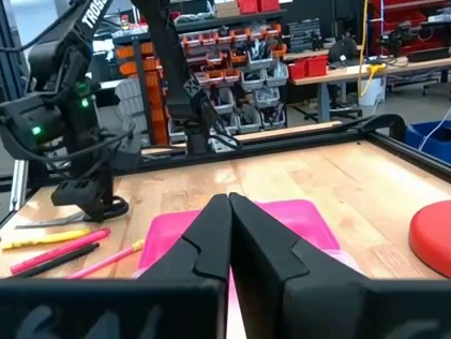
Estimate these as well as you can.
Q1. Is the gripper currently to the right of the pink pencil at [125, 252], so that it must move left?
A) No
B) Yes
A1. B

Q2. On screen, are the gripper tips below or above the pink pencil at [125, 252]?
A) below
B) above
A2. B

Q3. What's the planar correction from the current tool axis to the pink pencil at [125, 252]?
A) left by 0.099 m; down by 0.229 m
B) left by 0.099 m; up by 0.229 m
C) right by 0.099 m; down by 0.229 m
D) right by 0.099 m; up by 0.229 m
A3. A

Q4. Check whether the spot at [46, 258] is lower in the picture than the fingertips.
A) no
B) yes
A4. B

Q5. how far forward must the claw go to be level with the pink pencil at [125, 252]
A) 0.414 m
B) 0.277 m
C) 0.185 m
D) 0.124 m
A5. B

